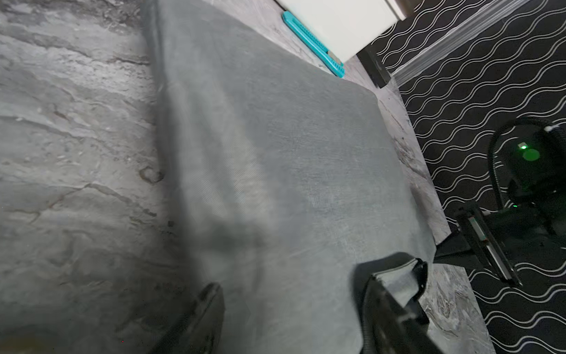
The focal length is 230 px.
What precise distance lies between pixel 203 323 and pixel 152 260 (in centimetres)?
8.2

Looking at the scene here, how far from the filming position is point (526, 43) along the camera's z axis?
533 millimetres

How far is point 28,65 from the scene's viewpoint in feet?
0.466

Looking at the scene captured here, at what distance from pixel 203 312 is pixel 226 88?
0.125m

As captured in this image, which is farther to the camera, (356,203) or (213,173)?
(356,203)

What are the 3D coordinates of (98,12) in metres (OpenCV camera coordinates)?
(-0.138, -0.115, 0.180)

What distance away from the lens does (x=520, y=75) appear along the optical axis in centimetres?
53.5

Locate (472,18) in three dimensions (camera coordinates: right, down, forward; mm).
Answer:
(532, -414, 605)

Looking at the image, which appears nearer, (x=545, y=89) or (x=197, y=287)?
(x=197, y=287)

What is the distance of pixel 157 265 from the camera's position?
148 mm

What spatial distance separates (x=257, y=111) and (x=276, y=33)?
0.234 meters

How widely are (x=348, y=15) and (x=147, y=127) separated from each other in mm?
343

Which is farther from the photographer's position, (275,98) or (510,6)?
(510,6)

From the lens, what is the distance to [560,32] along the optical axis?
487 millimetres

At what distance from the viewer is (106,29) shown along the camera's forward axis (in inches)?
7.04

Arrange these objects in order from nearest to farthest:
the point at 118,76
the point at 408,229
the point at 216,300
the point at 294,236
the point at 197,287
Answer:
the point at 216,300 < the point at 197,287 < the point at 294,236 < the point at 118,76 < the point at 408,229

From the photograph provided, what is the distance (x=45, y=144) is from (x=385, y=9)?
1.373ft

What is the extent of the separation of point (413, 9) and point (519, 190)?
0.946 feet

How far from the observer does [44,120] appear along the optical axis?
0.138 metres

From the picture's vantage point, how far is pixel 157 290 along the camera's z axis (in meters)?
0.144

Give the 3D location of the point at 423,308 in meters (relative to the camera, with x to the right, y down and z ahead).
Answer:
(0.211, 0.183, 0.339)

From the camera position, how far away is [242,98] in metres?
0.162

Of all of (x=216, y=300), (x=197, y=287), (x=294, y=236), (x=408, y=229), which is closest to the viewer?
(x=216, y=300)
